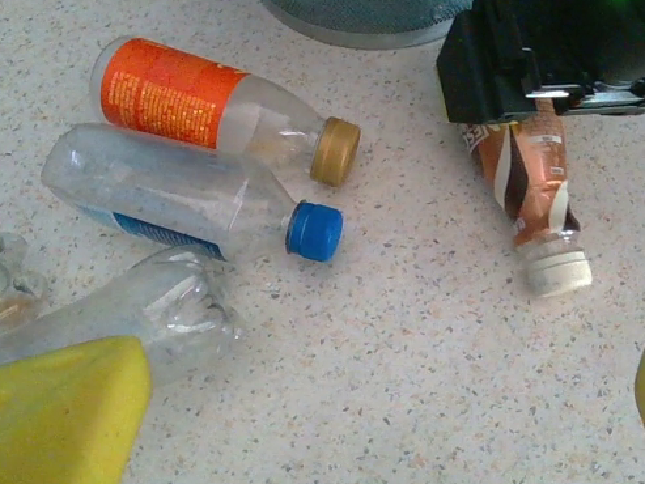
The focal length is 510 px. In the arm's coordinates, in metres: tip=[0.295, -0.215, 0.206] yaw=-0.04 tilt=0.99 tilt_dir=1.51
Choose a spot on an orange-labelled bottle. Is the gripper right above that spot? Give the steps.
Orange-labelled bottle: pixel (181, 97)
Spot straight below the gripper: (381, 434)
Error right in the image ≈ -0.116 m
Error up in the image ≈ 0.167 m
Image right, in the arm's axes = (cos(yaw), sin(yaw)) = (cos(-0.04), sin(-0.04)) = (0.999, -0.040)
Image up, in the arm's axes = (-sin(yaw), cos(yaw)) = (0.040, 0.999)
Move = error right × image right + error up × image up = -0.116 × (0.999, -0.040) + 0.167 × (0.040, 0.999) = (-0.109, 0.171) m
Goal = tip + move = (0.295, -0.215) + (-0.109, 0.171) = (0.186, -0.044) m
Length of the move = √((-0.109)² + 0.171²) = 0.203 m
Lined up (within 0.02 m)? 0.203 ≥ 0.02, so no
